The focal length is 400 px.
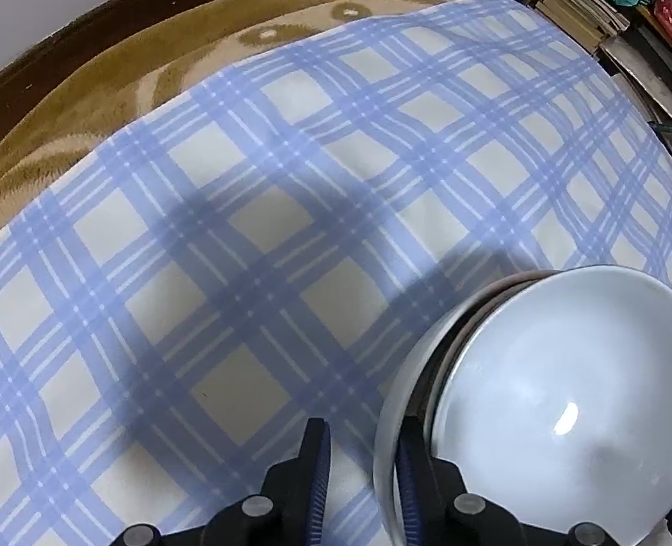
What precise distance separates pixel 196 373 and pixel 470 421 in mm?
101

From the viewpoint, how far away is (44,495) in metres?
0.107

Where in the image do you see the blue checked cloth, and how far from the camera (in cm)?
(218, 246), 16.1 cm

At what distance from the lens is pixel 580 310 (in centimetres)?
11.9

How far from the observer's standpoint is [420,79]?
0.714 feet

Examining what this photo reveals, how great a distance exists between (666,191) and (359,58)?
0.284 metres

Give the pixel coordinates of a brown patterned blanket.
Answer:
[70, 124]

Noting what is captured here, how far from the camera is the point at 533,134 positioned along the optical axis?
0.711 feet

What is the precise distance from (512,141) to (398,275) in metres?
0.118

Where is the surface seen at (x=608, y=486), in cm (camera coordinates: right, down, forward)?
(10.7, 8.1, 11.1)

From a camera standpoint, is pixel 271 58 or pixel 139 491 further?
pixel 271 58

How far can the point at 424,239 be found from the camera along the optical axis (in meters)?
0.175

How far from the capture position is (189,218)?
16.5cm

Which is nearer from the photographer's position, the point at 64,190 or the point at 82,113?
the point at 64,190

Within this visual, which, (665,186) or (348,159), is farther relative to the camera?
(665,186)

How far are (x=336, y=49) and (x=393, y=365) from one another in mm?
188

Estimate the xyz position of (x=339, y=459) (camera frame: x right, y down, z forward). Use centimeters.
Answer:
(0.1, 7.1, 14.1)

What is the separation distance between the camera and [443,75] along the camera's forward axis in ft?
0.730

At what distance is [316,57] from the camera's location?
8.28 inches
